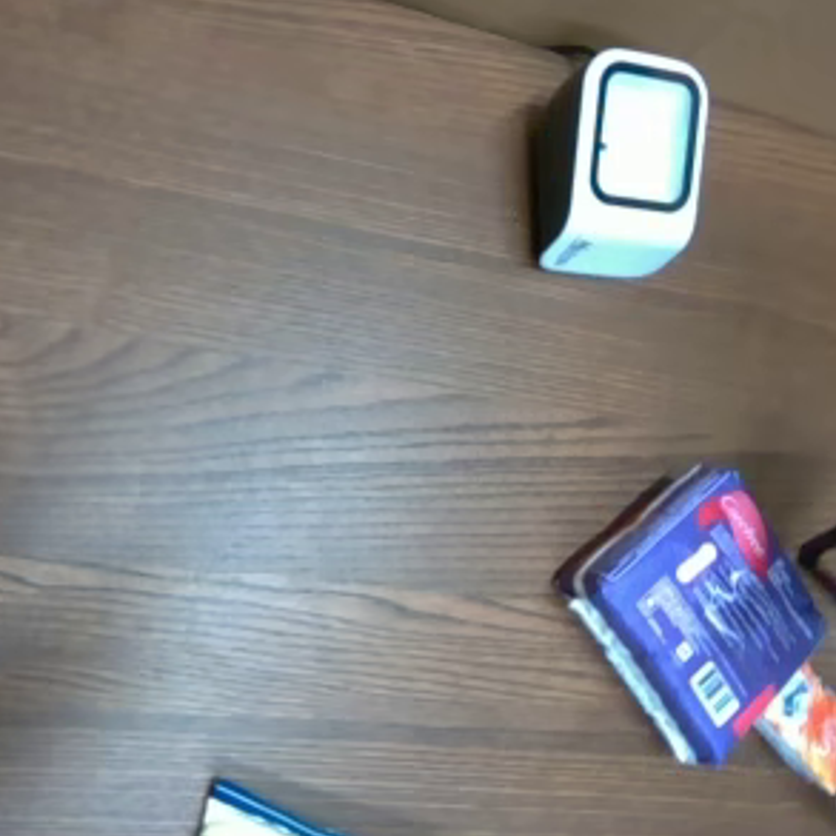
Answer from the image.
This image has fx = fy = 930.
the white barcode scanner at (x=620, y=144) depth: 55 centimetres.
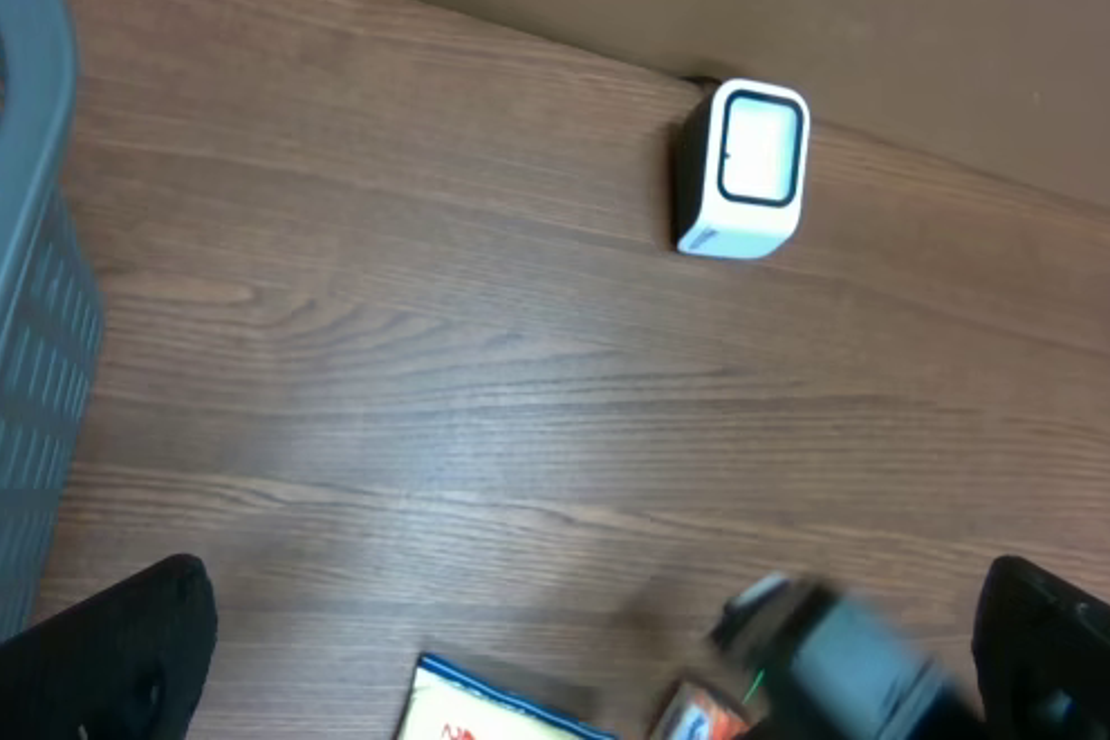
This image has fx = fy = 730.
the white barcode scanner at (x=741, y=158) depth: 55 centimetres.
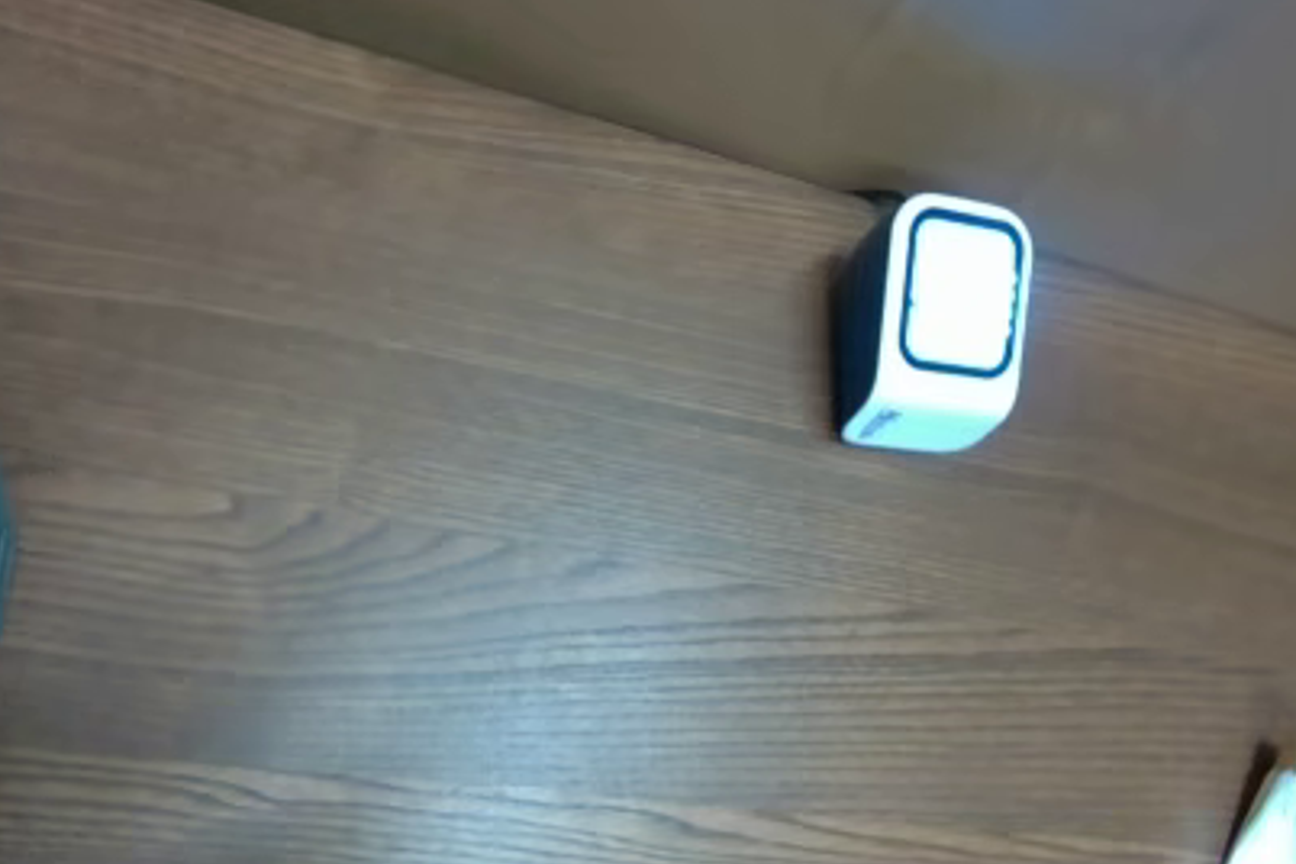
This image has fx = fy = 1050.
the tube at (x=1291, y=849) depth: 63 centimetres.
